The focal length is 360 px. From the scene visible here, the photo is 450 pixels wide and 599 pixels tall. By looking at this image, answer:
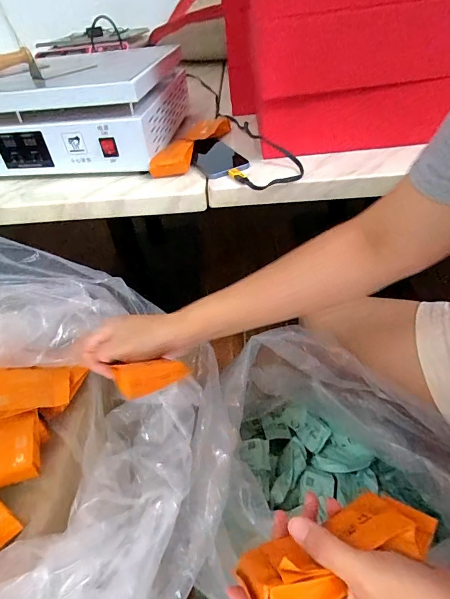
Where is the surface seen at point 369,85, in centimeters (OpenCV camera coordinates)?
(20.3, -30.4, 49.6)

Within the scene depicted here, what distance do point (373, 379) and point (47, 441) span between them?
465 mm

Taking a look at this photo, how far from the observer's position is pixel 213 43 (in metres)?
1.076

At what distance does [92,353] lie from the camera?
0.376m

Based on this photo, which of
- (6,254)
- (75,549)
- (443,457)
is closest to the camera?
(75,549)

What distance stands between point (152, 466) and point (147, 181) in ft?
1.325

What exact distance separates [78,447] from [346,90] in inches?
23.75

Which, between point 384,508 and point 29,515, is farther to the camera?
point 29,515

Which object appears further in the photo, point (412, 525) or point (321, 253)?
point (321, 253)

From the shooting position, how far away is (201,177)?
551 millimetres

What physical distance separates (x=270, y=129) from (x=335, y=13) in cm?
16.0

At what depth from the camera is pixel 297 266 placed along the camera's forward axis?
37.0 centimetres

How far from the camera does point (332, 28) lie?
458 millimetres

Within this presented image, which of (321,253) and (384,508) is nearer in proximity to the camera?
(384,508)

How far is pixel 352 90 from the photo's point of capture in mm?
499

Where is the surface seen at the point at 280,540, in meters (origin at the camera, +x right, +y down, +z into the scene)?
(0.042, 0.185, 0.297)

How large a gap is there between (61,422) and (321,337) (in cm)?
41.2

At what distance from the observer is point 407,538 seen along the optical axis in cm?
26.9

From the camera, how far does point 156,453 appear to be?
0.444 meters

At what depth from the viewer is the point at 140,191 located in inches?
21.05

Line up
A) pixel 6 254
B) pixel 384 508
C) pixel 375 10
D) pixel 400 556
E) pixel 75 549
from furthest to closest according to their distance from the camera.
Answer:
1. pixel 375 10
2. pixel 6 254
3. pixel 75 549
4. pixel 384 508
5. pixel 400 556

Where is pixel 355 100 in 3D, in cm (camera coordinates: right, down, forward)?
(18.7, -28.8, 50.6)

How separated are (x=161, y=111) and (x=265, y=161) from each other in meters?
0.204
